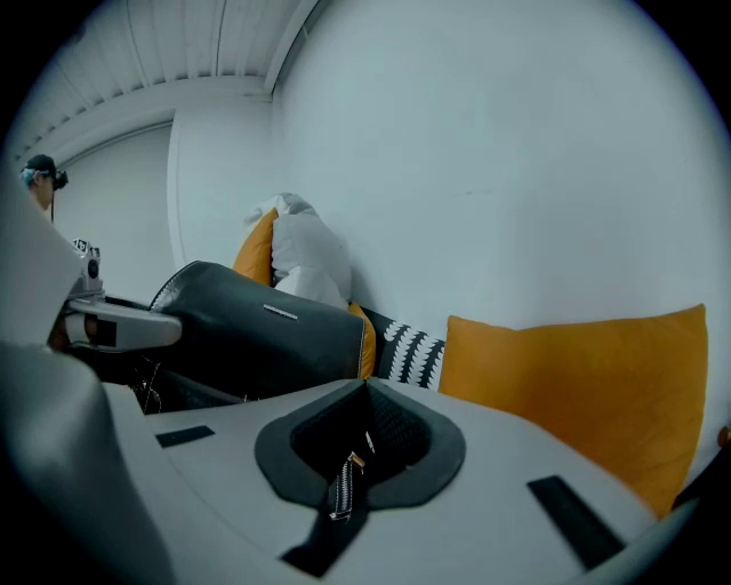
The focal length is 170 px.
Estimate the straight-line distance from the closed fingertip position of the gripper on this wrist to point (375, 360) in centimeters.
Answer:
48.5

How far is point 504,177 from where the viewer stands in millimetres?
237

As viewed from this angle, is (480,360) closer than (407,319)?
Yes

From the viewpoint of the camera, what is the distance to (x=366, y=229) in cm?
58.6

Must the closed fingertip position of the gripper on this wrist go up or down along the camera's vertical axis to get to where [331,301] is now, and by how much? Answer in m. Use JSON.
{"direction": "up", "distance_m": 0.033}

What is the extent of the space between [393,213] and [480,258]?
0.275m

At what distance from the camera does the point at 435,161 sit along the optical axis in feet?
1.094

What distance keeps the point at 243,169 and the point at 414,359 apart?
6.265ft

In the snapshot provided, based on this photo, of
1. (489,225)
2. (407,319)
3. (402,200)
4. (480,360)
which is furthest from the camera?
(407,319)

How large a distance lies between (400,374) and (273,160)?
6.309 feet

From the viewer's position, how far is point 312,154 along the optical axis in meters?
0.795

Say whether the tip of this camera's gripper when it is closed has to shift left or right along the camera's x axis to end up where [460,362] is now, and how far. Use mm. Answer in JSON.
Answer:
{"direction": "right", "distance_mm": 181}

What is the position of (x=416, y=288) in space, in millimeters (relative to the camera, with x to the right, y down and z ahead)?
(143, -13, 477)

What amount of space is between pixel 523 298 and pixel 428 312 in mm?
238

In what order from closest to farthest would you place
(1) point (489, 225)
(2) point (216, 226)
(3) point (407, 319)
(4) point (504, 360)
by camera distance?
(4) point (504, 360)
(1) point (489, 225)
(3) point (407, 319)
(2) point (216, 226)

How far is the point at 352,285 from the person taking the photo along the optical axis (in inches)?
28.72

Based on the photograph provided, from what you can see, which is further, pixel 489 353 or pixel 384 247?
pixel 384 247

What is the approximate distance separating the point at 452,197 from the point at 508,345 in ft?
1.042

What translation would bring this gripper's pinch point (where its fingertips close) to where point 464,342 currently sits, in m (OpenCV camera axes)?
(0.194, 0.040, 0.190)

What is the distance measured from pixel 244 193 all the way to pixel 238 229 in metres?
0.325

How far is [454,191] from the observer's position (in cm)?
32.5

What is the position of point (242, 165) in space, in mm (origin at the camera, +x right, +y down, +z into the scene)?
(-1100, -1149, 1142)

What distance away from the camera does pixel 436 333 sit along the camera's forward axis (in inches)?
17.78

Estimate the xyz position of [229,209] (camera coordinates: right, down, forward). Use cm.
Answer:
(-119.0, -72.9, 119.0)

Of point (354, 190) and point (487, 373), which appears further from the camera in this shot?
point (354, 190)

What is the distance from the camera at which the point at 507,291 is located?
28.7 cm

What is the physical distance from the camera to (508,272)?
0.278m
